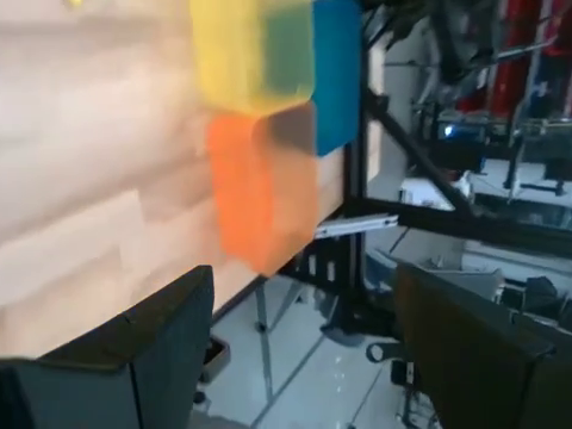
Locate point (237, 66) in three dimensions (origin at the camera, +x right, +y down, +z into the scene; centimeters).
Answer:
(-4.5, -13.7, 35.5)

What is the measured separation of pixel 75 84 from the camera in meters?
0.29

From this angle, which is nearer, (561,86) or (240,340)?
(240,340)

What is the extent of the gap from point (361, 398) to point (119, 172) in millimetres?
4559

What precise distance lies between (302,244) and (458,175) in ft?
12.86

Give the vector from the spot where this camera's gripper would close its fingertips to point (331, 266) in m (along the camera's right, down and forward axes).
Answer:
(0.090, 0.090, 0.716)

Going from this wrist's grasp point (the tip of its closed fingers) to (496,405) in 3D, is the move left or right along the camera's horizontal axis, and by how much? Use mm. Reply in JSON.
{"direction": "right", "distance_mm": 30}

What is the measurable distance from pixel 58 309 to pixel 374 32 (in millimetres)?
612

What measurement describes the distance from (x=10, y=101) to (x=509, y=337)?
309mm

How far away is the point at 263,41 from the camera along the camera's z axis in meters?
0.46

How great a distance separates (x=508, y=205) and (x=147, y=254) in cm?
474.4

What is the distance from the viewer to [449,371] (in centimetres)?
8.1

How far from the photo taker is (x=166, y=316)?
0.07 metres

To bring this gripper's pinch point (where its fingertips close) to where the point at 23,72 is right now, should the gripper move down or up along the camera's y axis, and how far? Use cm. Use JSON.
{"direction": "up", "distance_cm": 11.8}

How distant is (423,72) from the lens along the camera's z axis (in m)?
3.87

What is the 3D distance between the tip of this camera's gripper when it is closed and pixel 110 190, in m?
0.28

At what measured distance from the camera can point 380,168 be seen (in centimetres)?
347.7

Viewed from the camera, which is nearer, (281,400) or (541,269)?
(281,400)

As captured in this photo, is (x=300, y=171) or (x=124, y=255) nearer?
(x=124, y=255)

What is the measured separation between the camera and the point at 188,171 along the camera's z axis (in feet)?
1.32

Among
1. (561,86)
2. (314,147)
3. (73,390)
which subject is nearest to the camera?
(73,390)

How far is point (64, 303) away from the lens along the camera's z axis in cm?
31.4

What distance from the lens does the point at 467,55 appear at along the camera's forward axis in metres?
0.68

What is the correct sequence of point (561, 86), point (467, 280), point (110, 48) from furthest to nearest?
point (561, 86)
point (467, 280)
point (110, 48)

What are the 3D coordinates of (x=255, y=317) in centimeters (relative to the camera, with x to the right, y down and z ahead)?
(-17.2, 57.4, 214.1)

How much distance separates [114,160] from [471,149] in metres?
4.18

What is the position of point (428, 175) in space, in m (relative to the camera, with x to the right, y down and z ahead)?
(0.235, -0.064, 0.646)
